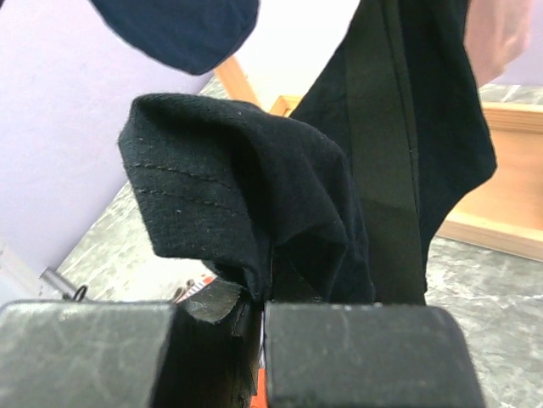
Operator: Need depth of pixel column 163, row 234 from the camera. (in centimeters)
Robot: Roughly 8.2 cm from the viewpoint.
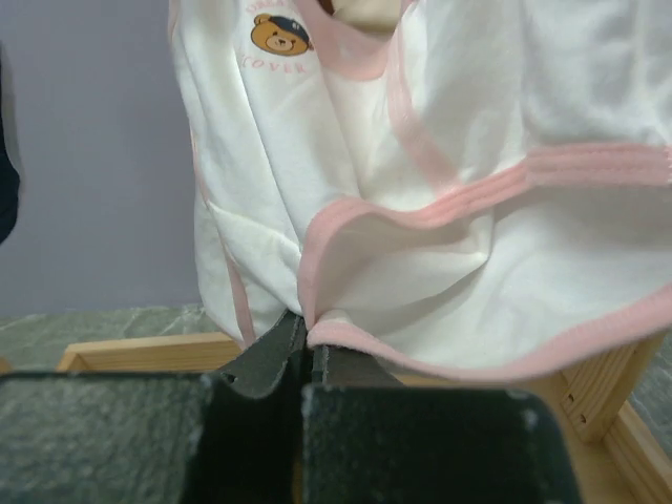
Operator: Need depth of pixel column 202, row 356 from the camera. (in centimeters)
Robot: Roughly 47.5 cm from the viewpoint.
